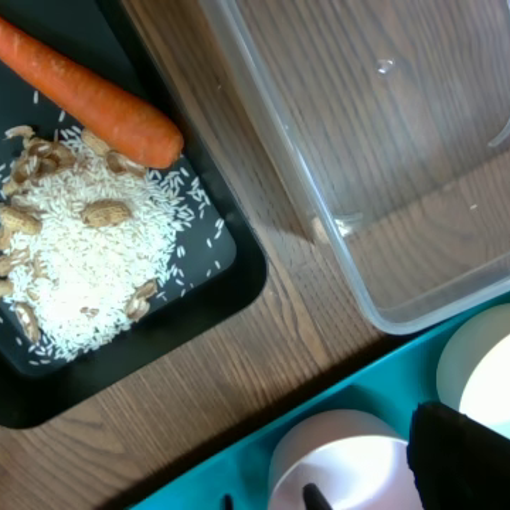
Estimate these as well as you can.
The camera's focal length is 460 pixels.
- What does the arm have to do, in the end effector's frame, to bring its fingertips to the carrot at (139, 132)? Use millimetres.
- The hand-frame displacement from the fingertips to the carrot at (139, 132) is 27 mm to the left, 25 mm up and 171 mm forward.
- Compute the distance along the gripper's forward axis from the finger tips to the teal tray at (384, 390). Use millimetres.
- 185 mm or so.
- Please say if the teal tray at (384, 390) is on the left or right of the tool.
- Should be right.
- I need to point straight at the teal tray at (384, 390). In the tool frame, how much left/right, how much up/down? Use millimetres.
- The gripper should go 139 mm to the right and 161 mm down.
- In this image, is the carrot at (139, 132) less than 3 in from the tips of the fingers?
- Nope
